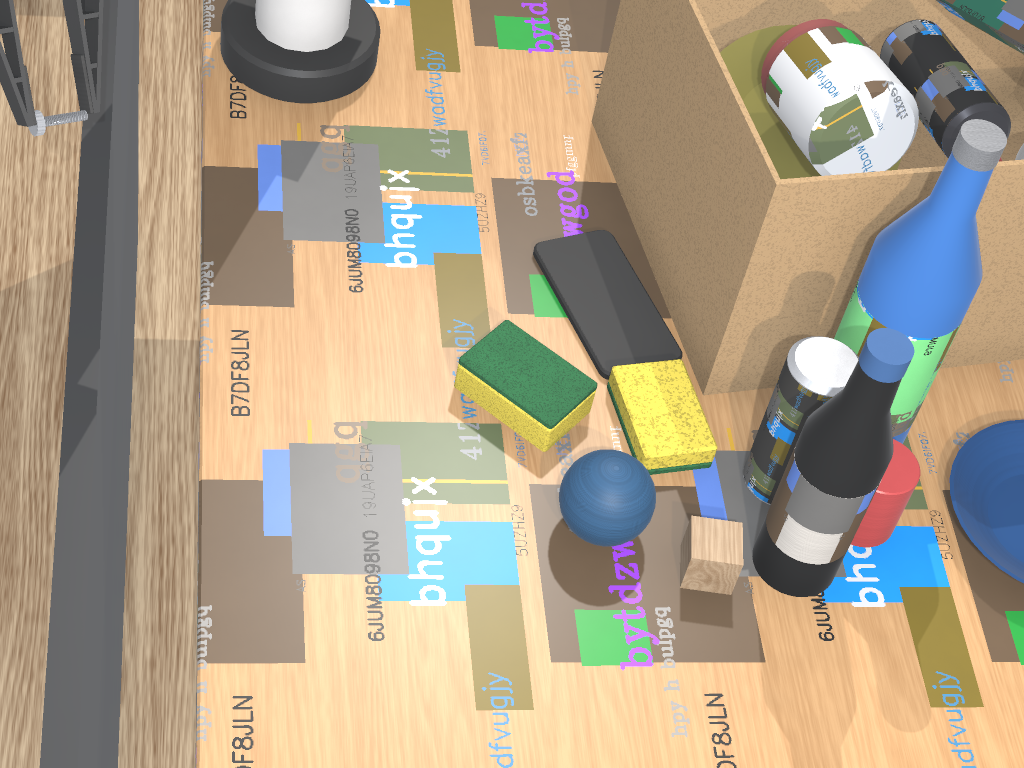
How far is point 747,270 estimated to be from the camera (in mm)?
1358

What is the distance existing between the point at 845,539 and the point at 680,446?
146 mm

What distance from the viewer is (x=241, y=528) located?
4.338 ft

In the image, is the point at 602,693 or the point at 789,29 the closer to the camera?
the point at 602,693

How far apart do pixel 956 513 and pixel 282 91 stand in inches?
24.87

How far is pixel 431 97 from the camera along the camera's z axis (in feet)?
5.35

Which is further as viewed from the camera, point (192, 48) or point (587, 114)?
point (192, 48)

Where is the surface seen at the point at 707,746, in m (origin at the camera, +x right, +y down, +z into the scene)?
(0.127, 0.235, 1.266)

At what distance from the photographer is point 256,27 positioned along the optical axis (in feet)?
5.25

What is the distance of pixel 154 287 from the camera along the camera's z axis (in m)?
2.51

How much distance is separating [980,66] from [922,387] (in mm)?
452

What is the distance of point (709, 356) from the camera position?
144.1cm

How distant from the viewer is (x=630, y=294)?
4.940 ft

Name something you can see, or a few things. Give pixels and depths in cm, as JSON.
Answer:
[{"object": "bolt", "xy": [55, 120], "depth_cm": 111.8}, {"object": "cube", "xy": [711, 555], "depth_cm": 132.1}]

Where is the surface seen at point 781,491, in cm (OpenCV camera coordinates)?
(18.0, 7.2, 130.8)

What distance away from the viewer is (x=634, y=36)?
1.52 metres

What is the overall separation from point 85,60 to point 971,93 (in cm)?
65.4

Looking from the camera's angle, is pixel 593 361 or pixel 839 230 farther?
pixel 593 361
